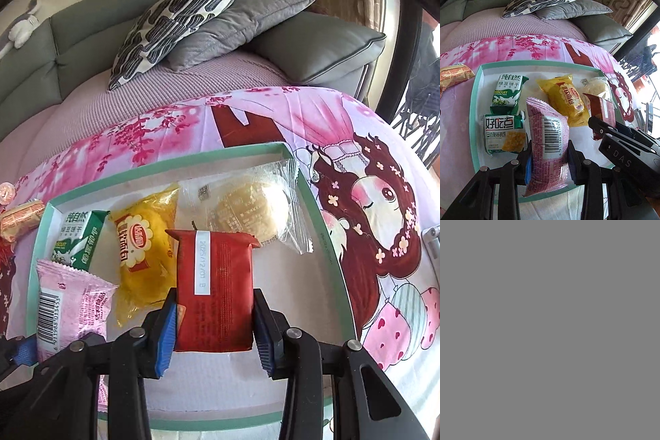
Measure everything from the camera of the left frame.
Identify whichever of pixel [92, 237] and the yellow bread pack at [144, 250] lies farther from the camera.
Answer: pixel [92, 237]
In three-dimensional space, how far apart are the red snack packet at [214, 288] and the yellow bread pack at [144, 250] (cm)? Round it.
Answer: about 6 centimeters
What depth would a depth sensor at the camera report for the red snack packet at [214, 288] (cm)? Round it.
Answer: about 10 centimeters
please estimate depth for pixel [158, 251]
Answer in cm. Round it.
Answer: about 13 centimeters
